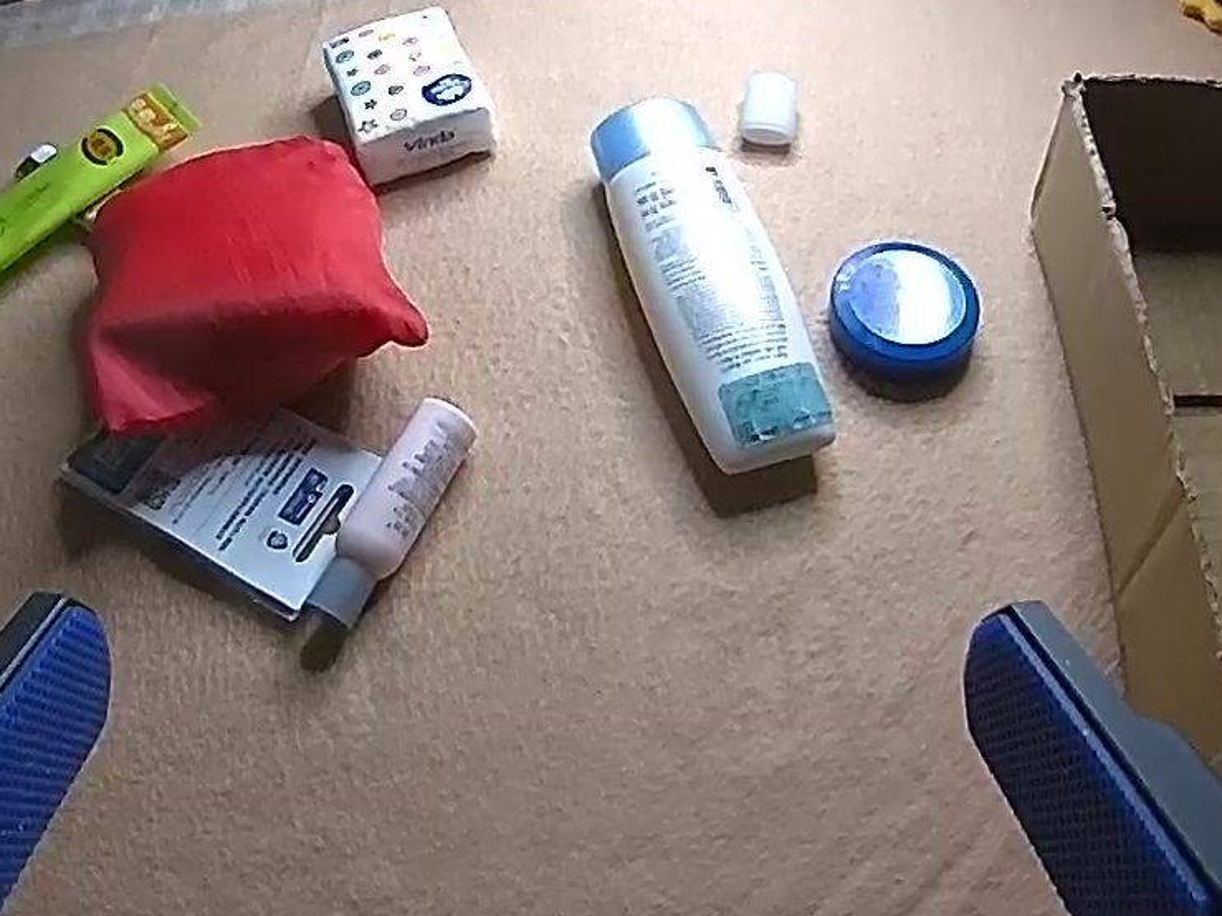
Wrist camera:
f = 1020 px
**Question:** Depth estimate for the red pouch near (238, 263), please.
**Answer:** The depth is 31.4 cm.

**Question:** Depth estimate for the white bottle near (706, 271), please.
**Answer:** The depth is 31.4 cm.

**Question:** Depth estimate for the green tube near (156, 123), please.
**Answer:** The depth is 41.6 cm.

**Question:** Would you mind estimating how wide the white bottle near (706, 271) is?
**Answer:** Best guess: 4.5 cm.

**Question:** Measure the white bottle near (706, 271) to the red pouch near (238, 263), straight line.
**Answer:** Somewhere around 14.7 cm.

